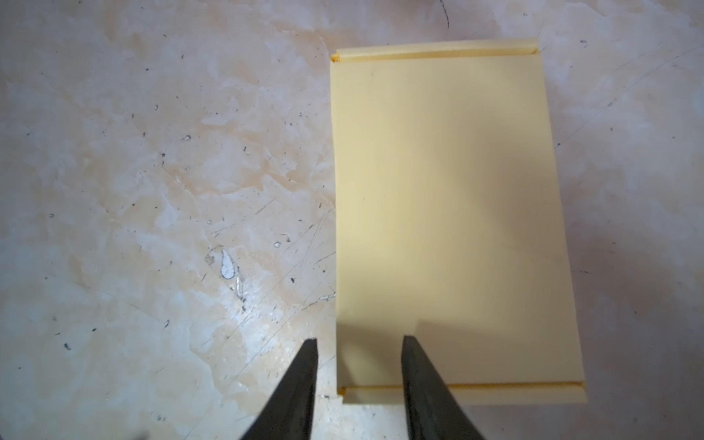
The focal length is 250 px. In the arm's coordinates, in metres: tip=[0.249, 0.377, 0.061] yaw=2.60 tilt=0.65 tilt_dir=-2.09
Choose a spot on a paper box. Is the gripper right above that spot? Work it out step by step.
Paper box: at (449, 213)
Going straight down, the gripper lands at: (354, 347)
Gap right in the image ≈ 0.043 m
Gap up in the image ≈ 0.053 m
Image right, in the arm's axes = (cos(yaw), sin(yaw)) = (cos(2.60), sin(2.60)) = (-0.857, 0.516)
Image up, in the arm's axes = (-sin(yaw), cos(yaw)) = (-0.516, -0.857)
Move = gap right * image right + gap up * image up = 0.043 * (-0.857, 0.516) + 0.053 * (-0.516, -0.857) = (-0.064, -0.023) m
Target = tip + move = (0.249, 0.377) + (-0.064, -0.023) = (0.185, 0.354) m
Length of the move = sqrt((-0.064)^2 + (-0.023)^2) = 0.068 m
Lined up (within 0.02 m)? 0.068 >= 0.02, so no
